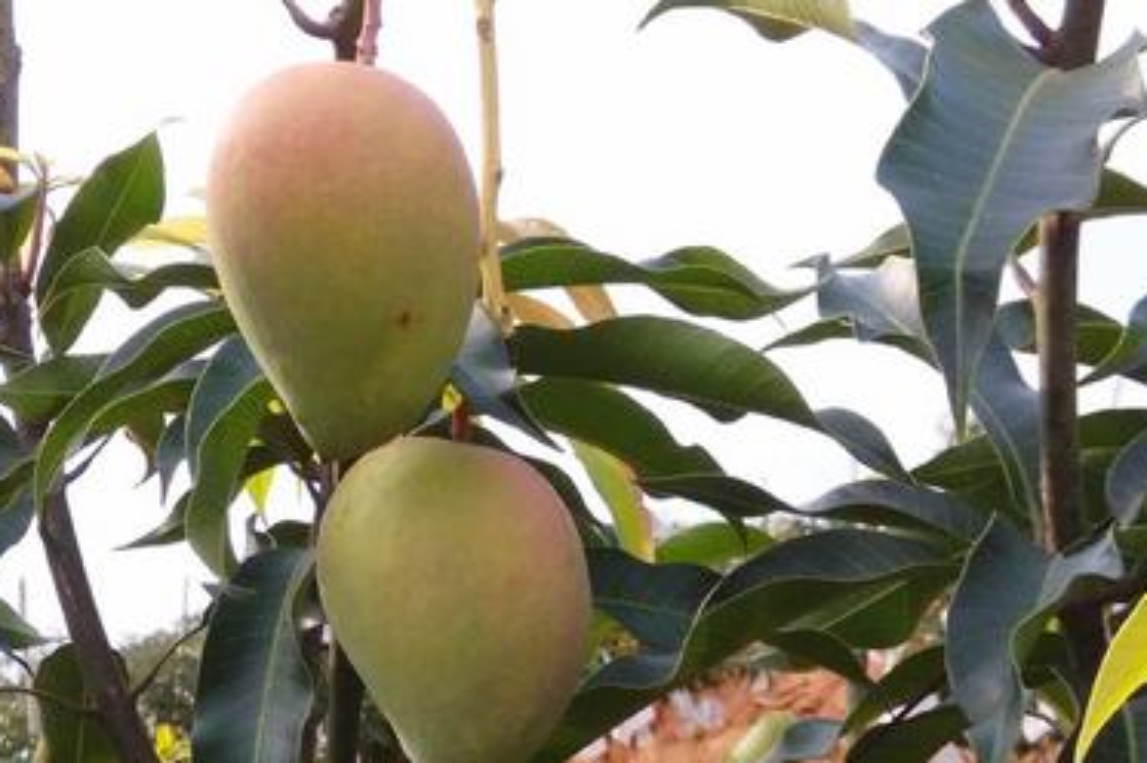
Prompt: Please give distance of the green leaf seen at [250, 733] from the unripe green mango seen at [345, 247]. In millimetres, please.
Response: ~201 millimetres.

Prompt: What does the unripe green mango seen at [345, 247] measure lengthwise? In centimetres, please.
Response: ~10.7 centimetres.

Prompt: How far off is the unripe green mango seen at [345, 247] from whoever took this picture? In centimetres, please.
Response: ~89.3 centimetres.

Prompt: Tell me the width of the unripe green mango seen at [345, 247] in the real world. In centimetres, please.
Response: ~7.3 centimetres.

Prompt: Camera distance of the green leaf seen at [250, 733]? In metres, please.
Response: ~1.032 metres.

